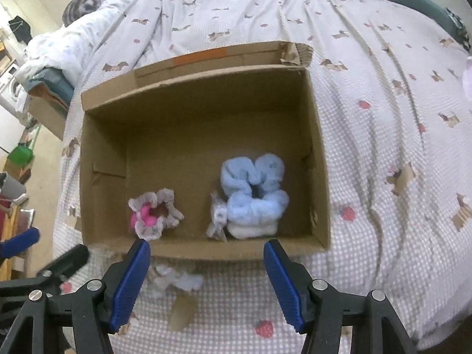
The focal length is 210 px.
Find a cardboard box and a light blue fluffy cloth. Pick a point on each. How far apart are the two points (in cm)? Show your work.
Cardboard box: at (164, 124), depth ≈ 32.5 cm
Light blue fluffy cloth: at (251, 217), depth ≈ 24.0 cm
Offset across the image ≈ 18.0 cm
Depth offset = 32.5 − 24.0 = 8.5 cm
Total distance = √(offset across the image² + depth offset²) = √(18.0² + 8.5²) = 19.9 cm
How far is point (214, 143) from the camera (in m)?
0.305
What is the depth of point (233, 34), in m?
0.484
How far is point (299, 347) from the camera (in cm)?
18.6
